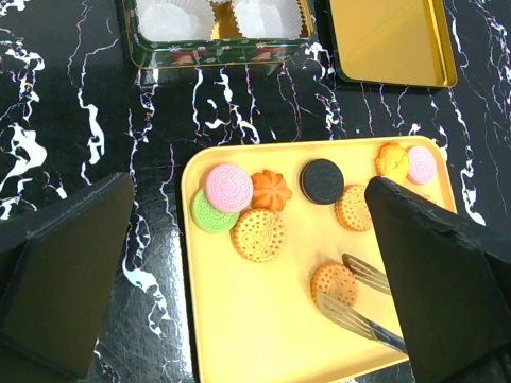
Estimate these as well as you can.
How much is the width of the orange flower at [273, 191]? No need to be exact. -> Approx. 4 cm
Depth estimate for the orange flower at [273, 191], please. No need to be exact. -> Approx. 39 cm
Out of the yellow tray at [254, 329] and the yellow fish at [390, 158], which is closer in? -> The yellow tray
How far is the orange flower at [273, 191] away from the tan cookie at [334, 282]? No need to be exact. -> Approx. 10 cm
